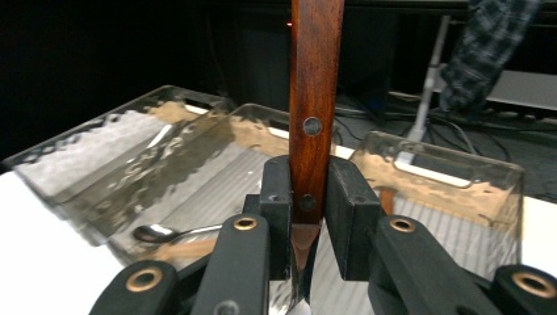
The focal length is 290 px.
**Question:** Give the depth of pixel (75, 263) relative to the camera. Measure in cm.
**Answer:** Approximately 32.3 centimeters

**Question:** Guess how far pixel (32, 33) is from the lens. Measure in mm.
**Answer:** Approximately 767 millimeters

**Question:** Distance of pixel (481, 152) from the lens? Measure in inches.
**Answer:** Approximately 55.7 inches

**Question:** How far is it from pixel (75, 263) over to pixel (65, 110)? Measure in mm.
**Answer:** Approximately 752 millimeters

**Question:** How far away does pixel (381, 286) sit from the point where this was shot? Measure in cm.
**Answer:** Approximately 6.8 centimeters

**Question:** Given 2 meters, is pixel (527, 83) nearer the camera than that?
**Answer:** Yes

